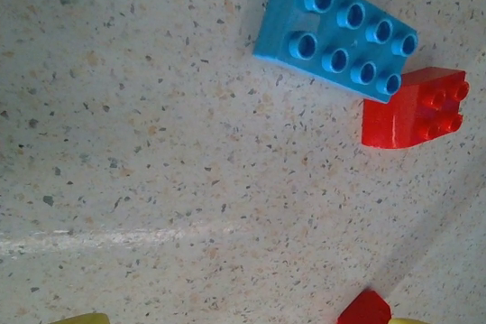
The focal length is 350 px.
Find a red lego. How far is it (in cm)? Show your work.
Position in the image: (409, 112)
Opposite edges: (362, 124), (467, 92)
Size in the image = √((467 − 362)² + (124 − 92)²) = 110 px
Real size ≈ 5.2 cm
Distance from the camera = focal length × real size ÷ size in the image = 350 × 5.2 ÷ 110 = 16.5 cm
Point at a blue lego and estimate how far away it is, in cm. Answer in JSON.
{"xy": [337, 40], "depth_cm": 13.3}
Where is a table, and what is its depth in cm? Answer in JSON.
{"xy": [180, 217], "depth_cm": 15.8}
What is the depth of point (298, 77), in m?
0.154
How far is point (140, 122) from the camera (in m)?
0.133
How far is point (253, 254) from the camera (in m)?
0.187
